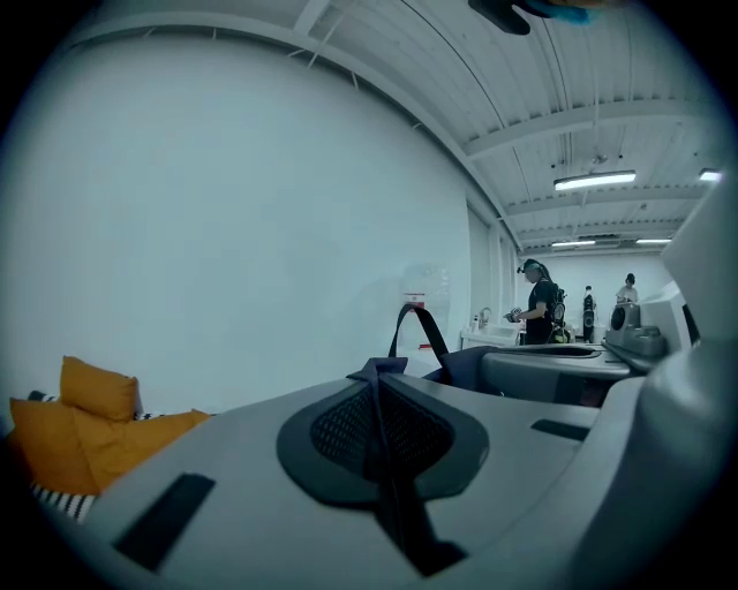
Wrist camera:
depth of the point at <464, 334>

62.6 inches

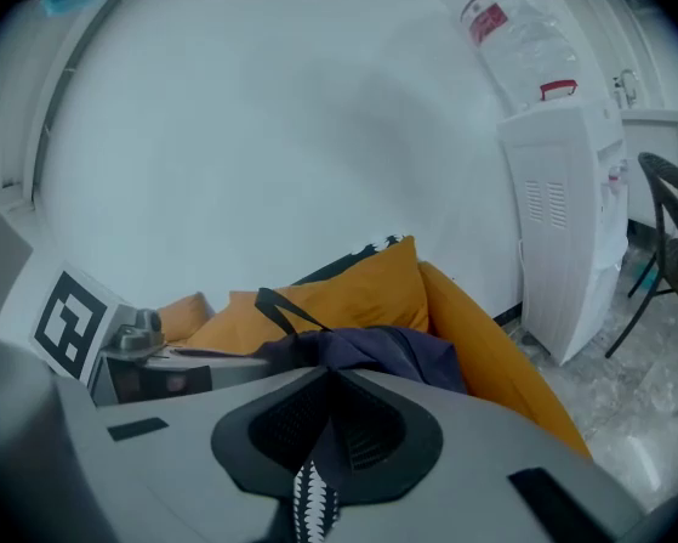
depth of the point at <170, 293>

26.7 inches

